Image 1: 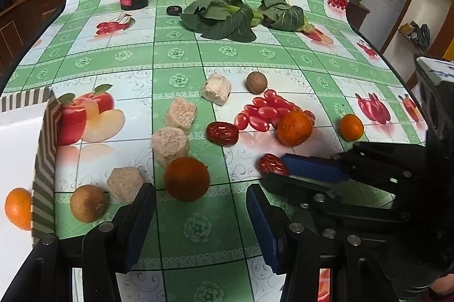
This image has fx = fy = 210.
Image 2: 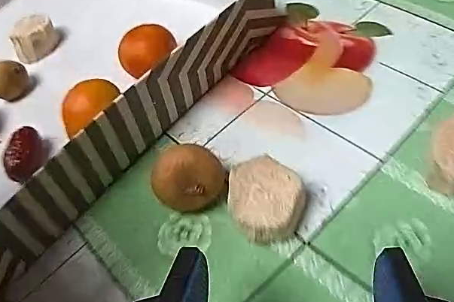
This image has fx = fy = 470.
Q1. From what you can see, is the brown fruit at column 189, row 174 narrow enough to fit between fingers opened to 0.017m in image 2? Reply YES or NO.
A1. NO.

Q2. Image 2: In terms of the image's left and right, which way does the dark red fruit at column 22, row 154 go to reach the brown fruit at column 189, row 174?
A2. Right.

